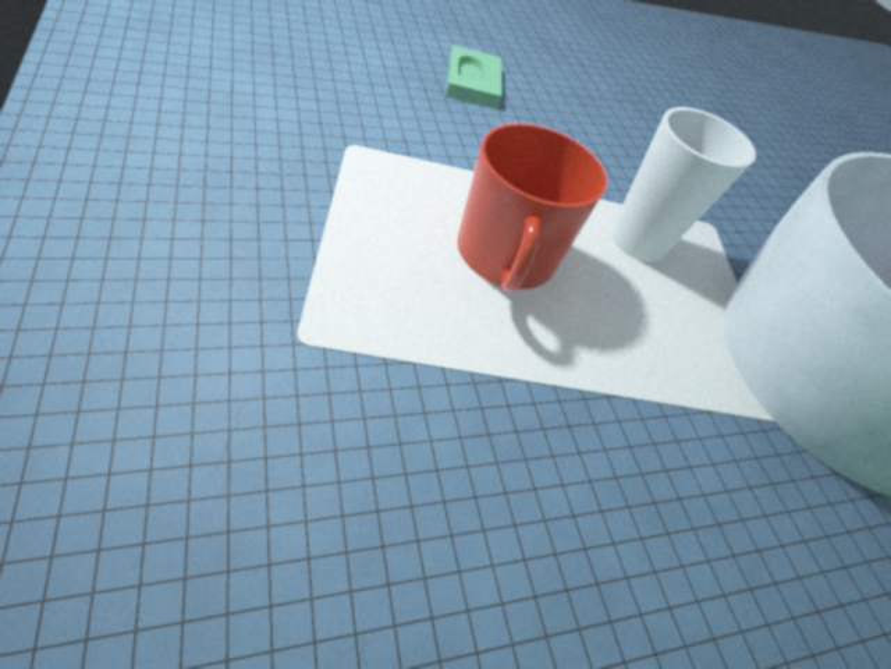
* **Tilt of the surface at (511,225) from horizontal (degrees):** 88
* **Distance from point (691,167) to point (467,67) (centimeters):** 29.3
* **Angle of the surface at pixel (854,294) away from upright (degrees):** 1
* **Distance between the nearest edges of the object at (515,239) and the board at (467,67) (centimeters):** 16.1
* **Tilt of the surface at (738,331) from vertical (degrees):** 10
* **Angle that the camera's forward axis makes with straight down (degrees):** 40
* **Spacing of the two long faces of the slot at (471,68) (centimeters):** 2.6
